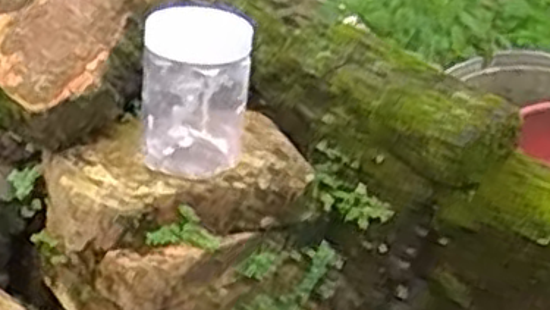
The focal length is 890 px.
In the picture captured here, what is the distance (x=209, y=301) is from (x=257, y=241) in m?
0.066

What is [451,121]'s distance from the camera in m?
0.762

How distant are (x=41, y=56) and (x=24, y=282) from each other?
213 mm

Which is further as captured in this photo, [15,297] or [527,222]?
[15,297]

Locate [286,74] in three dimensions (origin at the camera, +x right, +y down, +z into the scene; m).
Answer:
(0.012, -0.079, 0.878)

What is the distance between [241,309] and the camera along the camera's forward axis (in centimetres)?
78.9

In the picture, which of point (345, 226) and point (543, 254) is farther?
point (345, 226)

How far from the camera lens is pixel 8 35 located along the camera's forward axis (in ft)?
2.710

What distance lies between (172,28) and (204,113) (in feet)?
0.348

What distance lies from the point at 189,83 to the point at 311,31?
171 mm

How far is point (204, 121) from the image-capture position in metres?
0.812

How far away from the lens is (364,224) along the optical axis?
0.805 meters

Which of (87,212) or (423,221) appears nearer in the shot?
(87,212)

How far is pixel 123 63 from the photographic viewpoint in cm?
80.0

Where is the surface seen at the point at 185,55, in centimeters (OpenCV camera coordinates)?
(-7.2, -8.1, 72.2)

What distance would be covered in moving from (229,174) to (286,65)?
0.516 ft

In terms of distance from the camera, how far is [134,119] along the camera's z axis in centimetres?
83.8

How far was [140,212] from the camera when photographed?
0.721m

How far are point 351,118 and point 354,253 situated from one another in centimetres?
12.8

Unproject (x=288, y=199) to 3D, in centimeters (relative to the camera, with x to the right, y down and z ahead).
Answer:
(1.2, 3.8, 78.1)

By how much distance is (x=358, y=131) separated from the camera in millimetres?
807
